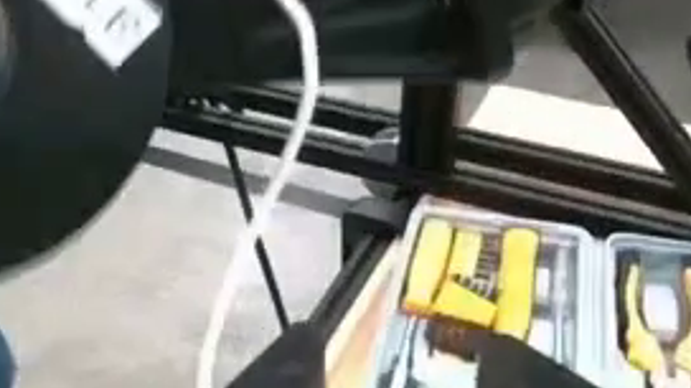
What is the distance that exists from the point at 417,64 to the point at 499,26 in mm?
15

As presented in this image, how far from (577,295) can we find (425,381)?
11.5 cm

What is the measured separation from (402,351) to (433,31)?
0.35m

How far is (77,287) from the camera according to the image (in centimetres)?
161.1

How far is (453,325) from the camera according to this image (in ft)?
1.58

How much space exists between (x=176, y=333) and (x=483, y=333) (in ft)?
3.68

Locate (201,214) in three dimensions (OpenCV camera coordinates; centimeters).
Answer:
(-31.6, 4.6, 179.7)

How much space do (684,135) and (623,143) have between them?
132mm

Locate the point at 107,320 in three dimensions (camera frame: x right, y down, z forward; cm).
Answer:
(-45.1, 24.2, 154.1)

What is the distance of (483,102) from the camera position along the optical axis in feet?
2.33

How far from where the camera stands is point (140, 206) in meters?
1.82

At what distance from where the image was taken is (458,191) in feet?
1.97

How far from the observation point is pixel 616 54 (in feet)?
1.67

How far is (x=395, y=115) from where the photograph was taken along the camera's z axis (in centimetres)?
67.3

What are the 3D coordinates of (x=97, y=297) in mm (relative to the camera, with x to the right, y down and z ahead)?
(-484, 204, 1585)

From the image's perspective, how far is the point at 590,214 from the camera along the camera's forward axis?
0.57m

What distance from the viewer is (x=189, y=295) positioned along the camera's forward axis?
159.1 cm

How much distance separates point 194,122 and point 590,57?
32.8cm
